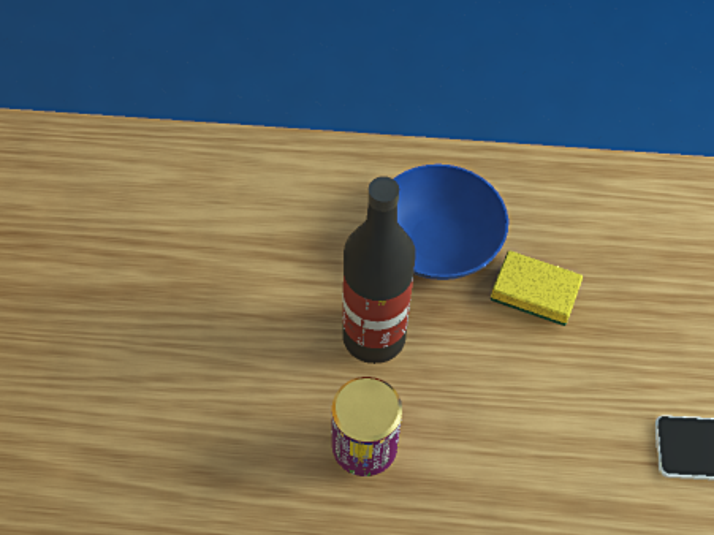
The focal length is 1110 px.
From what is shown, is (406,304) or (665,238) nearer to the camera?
(406,304)

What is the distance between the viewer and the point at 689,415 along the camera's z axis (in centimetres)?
127.7

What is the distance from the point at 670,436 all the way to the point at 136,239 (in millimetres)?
684

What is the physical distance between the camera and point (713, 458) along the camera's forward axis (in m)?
1.241

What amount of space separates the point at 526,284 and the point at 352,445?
1.050 ft

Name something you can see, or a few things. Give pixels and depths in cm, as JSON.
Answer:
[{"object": "can", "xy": [366, 426], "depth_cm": 114.4}, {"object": "sponge", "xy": [535, 288], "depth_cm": 133.0}, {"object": "bottle", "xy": [377, 279], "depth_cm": 114.2}]

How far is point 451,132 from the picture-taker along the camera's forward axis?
265.0cm

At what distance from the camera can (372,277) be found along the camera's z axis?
1.142 m

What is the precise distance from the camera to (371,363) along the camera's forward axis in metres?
1.304

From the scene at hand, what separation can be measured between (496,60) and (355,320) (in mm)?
1678

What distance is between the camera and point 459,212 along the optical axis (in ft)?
4.627

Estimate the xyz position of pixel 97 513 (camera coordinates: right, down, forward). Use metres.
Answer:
(-0.285, 0.270, 1.203)

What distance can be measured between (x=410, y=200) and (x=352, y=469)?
0.371m

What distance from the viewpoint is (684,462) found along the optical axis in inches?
48.72

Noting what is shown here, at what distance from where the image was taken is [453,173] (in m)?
1.401

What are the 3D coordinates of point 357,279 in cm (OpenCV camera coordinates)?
(0.0, 1.2, 115.4)
